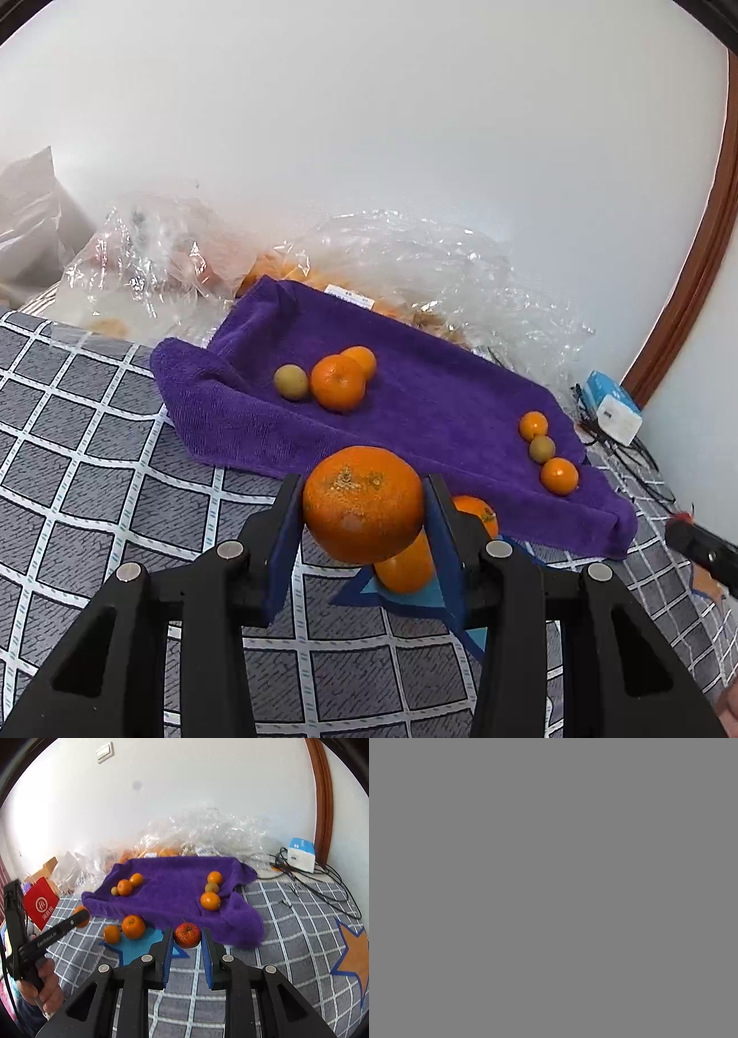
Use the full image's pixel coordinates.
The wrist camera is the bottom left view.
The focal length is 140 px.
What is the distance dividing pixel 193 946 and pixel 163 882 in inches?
10.23

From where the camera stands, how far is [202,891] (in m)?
0.30

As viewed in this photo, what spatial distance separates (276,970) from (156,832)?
489mm

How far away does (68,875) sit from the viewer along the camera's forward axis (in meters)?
0.51

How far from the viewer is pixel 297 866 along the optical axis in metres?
0.31

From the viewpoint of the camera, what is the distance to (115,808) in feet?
1.48

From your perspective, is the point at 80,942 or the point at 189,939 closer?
the point at 189,939

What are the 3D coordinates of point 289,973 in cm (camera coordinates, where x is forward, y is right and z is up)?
(13.1, 13.6, -10.4)

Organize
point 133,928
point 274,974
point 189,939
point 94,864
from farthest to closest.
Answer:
1. point 94,864
2. point 133,928
3. point 189,939
4. point 274,974

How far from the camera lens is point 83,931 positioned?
259mm

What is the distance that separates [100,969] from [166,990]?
127 mm

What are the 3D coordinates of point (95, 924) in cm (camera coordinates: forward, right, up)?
(27.2, -20.9, -6.8)

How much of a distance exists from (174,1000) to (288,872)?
0.37 meters

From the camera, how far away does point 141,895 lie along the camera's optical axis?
0.32 meters

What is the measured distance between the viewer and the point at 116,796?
16.30 inches

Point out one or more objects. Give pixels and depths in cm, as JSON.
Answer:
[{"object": "grey checked cover", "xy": [288, 913], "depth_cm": 20.1}, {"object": "small red fruit", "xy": [187, 935], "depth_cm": 10.9}, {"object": "purple towel", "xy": [175, 885], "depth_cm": 33.2}]

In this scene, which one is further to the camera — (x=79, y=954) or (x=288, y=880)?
(x=288, y=880)

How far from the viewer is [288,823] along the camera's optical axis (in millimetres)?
367
